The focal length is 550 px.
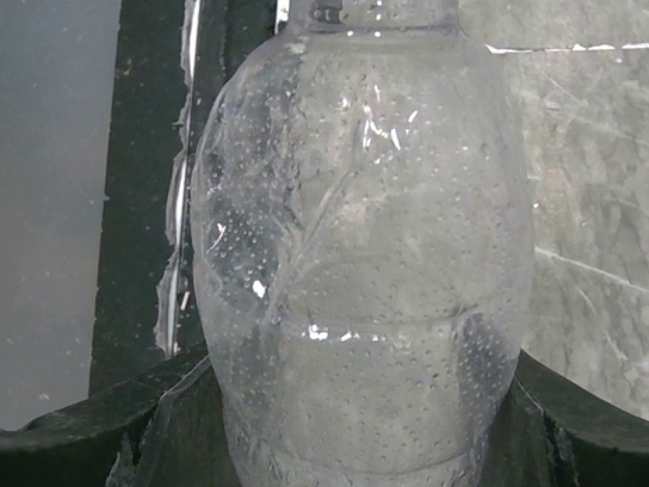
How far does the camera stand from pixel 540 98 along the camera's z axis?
0.307m

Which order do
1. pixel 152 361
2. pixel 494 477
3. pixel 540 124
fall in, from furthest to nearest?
pixel 152 361, pixel 540 124, pixel 494 477

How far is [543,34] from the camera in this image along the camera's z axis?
312 mm

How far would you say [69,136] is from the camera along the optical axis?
0.377 meters

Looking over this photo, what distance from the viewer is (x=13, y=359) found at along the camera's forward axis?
0.363 m

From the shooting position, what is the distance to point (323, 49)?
73 mm

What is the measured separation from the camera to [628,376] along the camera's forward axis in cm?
27.5

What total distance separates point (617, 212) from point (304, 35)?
267mm

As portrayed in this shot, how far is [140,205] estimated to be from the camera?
0.355m

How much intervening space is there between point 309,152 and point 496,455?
2.58 inches

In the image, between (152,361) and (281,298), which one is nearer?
(281,298)

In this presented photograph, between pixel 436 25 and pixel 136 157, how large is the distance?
314 millimetres

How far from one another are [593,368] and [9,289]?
1.177 feet

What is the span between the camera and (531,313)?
0.292m

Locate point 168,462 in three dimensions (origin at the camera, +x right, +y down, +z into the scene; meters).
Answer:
(-0.024, 0.034, 0.086)

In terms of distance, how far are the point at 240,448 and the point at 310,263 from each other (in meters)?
0.045

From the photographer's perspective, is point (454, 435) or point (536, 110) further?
point (536, 110)

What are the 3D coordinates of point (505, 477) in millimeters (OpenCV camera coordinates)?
(31, 40, 91)

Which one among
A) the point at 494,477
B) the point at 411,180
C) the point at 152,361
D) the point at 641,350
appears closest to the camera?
the point at 411,180

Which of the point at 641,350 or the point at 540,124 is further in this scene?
the point at 540,124

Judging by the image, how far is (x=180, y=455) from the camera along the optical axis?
90 millimetres

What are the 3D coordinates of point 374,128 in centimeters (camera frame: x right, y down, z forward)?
(0.6, -1.4, 6.9)

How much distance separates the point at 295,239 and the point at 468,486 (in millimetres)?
52
